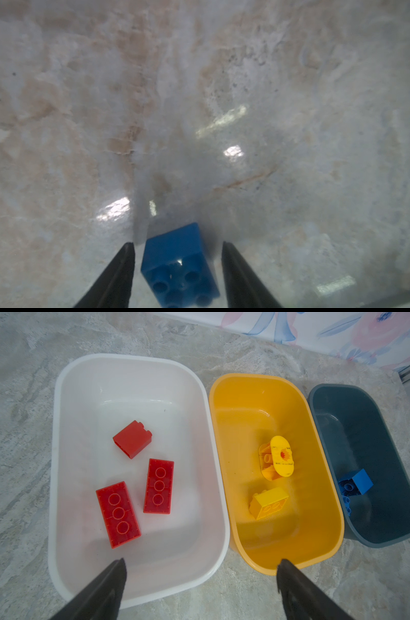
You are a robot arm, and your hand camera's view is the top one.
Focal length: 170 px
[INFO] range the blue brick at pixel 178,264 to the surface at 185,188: 0.03 m
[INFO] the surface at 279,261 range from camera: 0.12 m
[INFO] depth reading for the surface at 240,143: 0.09 m
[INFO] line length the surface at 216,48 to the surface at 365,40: 0.06 m
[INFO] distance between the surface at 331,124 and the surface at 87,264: 0.15 m
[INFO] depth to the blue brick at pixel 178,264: 0.08 m
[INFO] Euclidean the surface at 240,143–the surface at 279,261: 0.08 m
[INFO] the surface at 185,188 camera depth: 0.09 m
